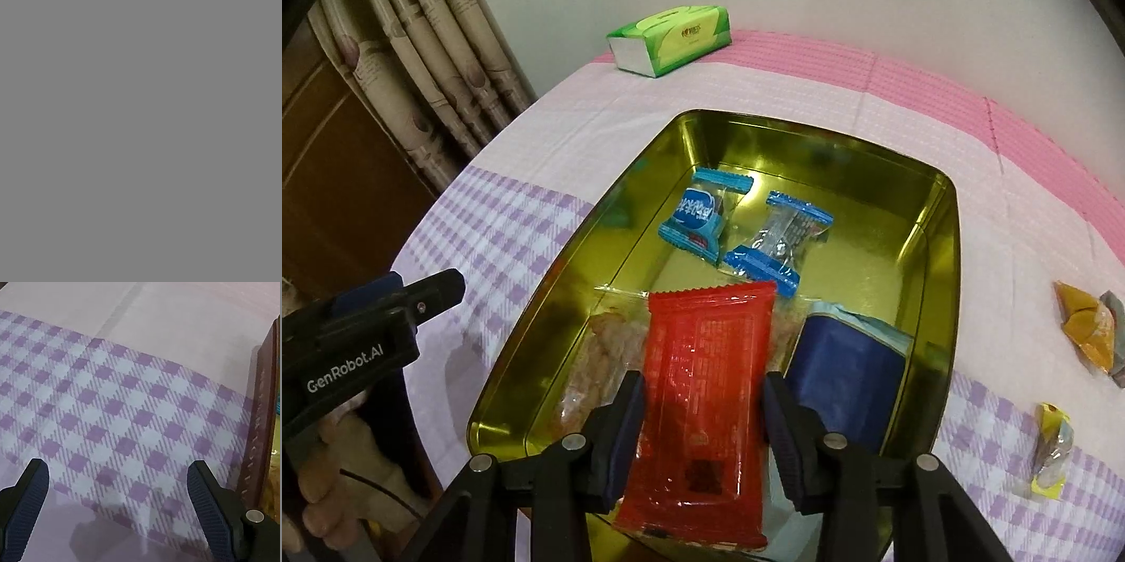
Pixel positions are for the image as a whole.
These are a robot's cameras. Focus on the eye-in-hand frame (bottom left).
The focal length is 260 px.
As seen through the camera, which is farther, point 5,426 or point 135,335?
point 135,335

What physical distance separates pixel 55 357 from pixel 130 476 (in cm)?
12.8

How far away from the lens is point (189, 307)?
0.254 meters

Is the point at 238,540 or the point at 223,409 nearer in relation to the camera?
the point at 238,540

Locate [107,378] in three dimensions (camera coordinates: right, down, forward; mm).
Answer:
(-27, -36, 215)

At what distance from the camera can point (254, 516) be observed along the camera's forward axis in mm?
78

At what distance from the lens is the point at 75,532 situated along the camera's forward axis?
0.539 feet

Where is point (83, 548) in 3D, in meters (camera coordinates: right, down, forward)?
(-0.037, 0.088, 0.160)

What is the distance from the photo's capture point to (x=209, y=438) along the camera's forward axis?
19.4cm

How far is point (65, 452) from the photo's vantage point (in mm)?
189

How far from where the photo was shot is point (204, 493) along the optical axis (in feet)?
0.322

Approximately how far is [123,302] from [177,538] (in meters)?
0.231

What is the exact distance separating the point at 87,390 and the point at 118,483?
0.264 ft

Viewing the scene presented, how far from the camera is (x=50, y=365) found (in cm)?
22.1

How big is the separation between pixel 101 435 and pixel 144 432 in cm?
3.3

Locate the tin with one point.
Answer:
(263, 371)

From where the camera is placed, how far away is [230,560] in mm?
69

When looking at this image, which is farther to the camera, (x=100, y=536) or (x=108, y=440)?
(x=108, y=440)
